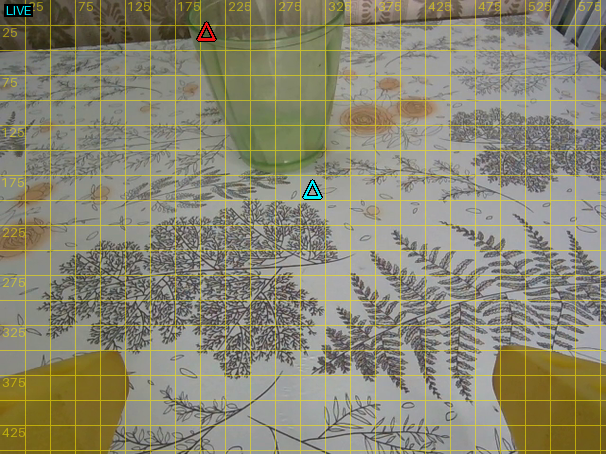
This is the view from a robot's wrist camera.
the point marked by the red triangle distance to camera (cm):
20
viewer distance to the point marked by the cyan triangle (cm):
24
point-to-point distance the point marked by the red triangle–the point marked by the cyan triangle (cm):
11
